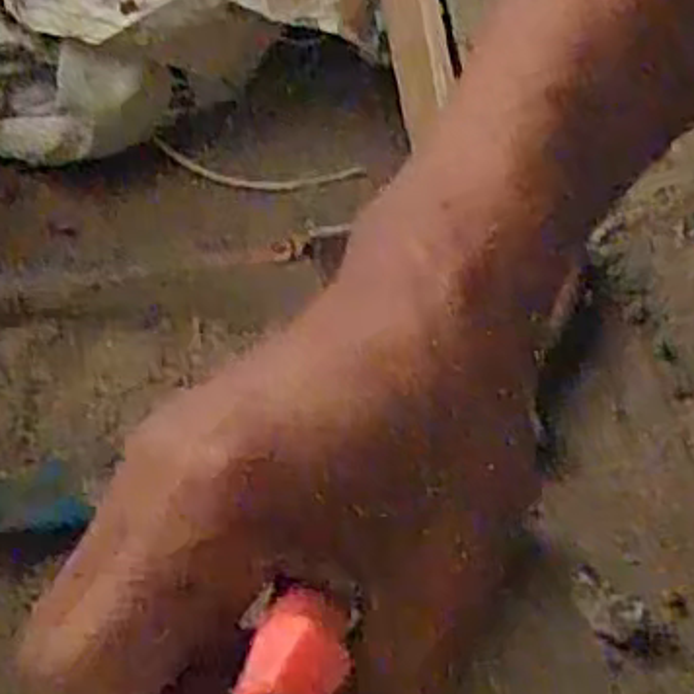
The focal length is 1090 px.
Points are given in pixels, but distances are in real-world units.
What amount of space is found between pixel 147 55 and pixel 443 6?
0.19 metres

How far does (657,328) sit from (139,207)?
36.2 centimetres

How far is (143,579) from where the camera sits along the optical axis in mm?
219

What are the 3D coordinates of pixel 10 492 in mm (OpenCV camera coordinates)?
(-123, 53, 398)

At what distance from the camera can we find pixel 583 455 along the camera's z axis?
42.4 cm

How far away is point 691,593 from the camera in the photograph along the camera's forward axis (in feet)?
1.33

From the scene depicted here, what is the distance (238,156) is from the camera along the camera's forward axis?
681mm

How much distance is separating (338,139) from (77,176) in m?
0.17

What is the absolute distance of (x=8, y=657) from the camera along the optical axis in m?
0.38

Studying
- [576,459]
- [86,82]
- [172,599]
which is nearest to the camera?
[172,599]

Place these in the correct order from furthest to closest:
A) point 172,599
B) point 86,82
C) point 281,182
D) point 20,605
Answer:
point 281,182, point 86,82, point 20,605, point 172,599

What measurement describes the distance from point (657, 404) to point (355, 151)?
0.32m

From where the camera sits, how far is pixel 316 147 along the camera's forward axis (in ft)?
2.26

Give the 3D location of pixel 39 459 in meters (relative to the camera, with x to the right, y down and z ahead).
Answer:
(-0.115, 0.042, 0.405)

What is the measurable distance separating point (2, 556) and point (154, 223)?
13.62 inches

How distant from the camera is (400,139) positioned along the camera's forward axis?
2.277 feet

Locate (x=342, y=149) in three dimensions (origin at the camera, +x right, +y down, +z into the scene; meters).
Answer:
(-0.003, -0.128, 0.697)

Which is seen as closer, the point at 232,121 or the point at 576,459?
the point at 576,459

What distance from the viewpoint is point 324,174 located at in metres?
0.70

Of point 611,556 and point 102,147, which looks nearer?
point 611,556

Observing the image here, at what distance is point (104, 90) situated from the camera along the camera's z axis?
2.068ft

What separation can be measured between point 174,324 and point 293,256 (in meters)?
0.06
